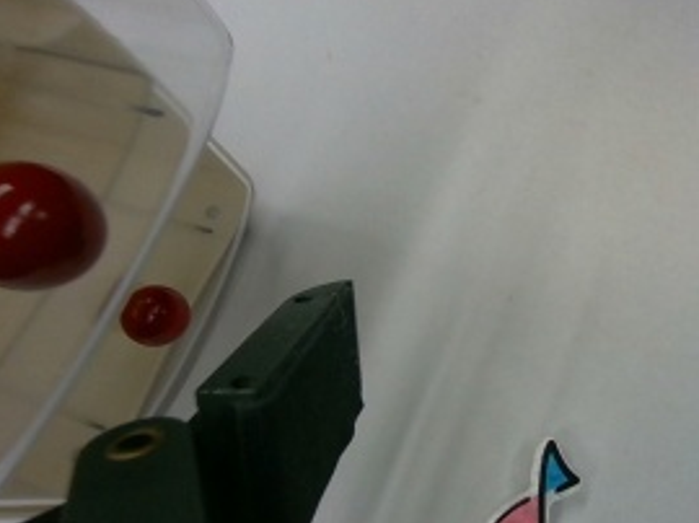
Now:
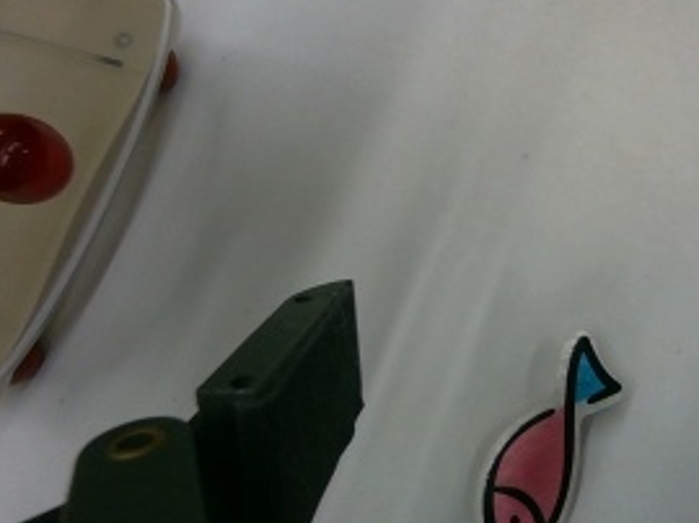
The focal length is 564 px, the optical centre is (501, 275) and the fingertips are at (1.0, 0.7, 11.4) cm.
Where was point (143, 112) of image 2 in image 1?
[227, 268]
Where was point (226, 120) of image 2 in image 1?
[281, 268]
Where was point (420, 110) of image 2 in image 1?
[430, 262]
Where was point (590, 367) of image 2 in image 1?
[556, 464]
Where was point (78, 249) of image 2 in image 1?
[176, 369]
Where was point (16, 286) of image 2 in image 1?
[126, 400]
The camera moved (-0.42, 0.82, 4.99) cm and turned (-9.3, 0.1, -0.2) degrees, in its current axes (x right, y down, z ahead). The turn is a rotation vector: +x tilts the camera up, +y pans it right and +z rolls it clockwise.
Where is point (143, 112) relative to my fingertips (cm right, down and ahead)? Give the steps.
In image 1: (227, 268)
Lens distortion: small
With the camera's turn undone = (227, 268) rotated by (9.3, -0.1, 0.2) degrees = (222, 174)
Parallax in x = 222 − 143 = 79 px
Pixels from centre = 222 − 501 = -279 px
Depth = (focal length × move right − pixels from centre × move ahead) / parallax = (564 × (-0.42) − (-279) × 4.99) / 79 = (-236.88 − (-1392.21)) / 79 = 1155.33 / 79 = 14.6 cm
Right of the camera ≈ -9.4 cm
Down from the camera ≈ -4.3 cm
From the fingertips = (right, down, depth) − fingertips = (-9.4, -4.3, 14.6) − (1.0, 0.7, 11.4) = (-10.4, -5.0, 3.2) cm
Is that point where the fingertips would close? no
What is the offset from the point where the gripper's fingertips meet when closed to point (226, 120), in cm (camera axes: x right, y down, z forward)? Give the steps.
In image 1: (281, 268)
Lens distortion: small
With the camera's turn undone = (281, 268) rotated by (9.3, -0.1, 0.2) degrees = (277, 175)
Parallax in y = 175 − 120 = 55 px
Pixels from centre = 175 − 275 = -100 px
Depth = (focal length × move down − pixels from centre × move ahead) / parallax = (564 × 0.82 − (-100) × 4.99) / 55 = (462.48 − (-499)) / 55 = 961.48 / 55 = 17.5 cm
Right of the camera = (x − centre x) × depth / focal length = (226 − 501) × 17.5 / 564 = -8.5 cm
Down from the camera = (y − centre y) × depth / focal length = (120 − 275) × 17.5 / 564 = -4.8 cm
From the fingertips = (right, down, depth) − fingertips = (-8.5, -4.8, 17.5) − (1.0, 0.7, 11.4) = (-9.5, -5.5, 6.1) cm
Is that point where the fingertips would close? no
